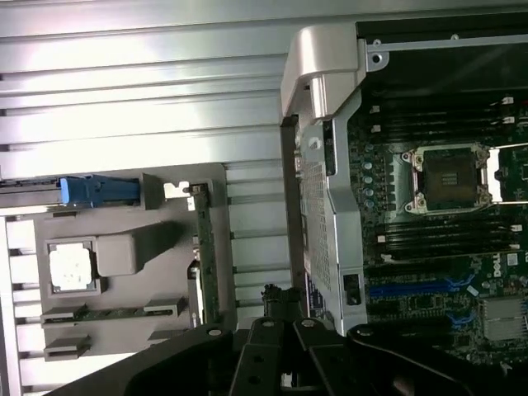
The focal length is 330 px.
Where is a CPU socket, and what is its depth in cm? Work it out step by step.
Pixel: (450, 177)
Opposite edges: (412, 181), (486, 176)
Span in the image = sqrt((486 - 412)^2 + (181 - 176)^2) = 74 px
Actual span ≈ 8.2 cm
Distance = focal length * actual span / span in the image = 330 * 8.2 / 74 = 36.6 cm
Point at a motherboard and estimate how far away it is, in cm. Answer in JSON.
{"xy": [439, 162], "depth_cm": 35.5}
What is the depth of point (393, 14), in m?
0.36
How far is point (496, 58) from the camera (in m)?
0.26
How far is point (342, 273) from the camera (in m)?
0.21
